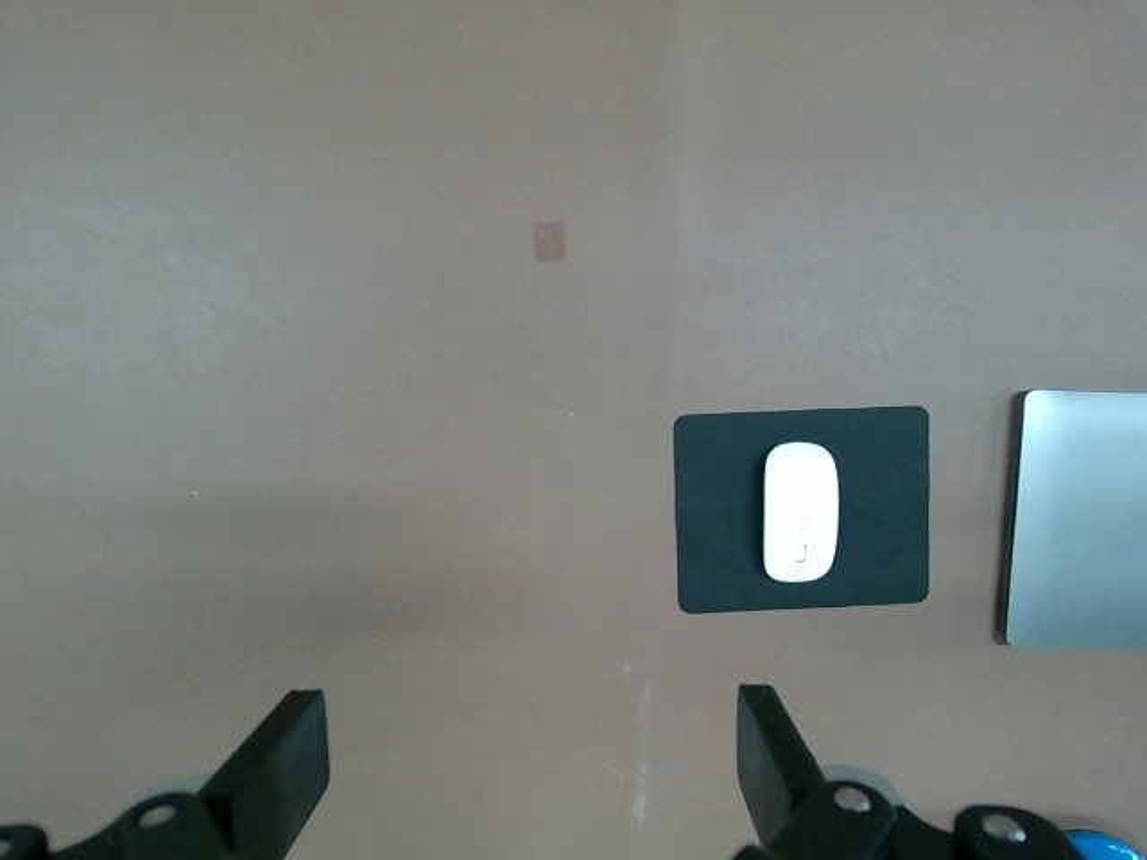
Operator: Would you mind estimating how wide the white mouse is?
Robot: Approx. 5.9 cm.
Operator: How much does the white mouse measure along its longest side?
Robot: Approx. 11.2 cm.
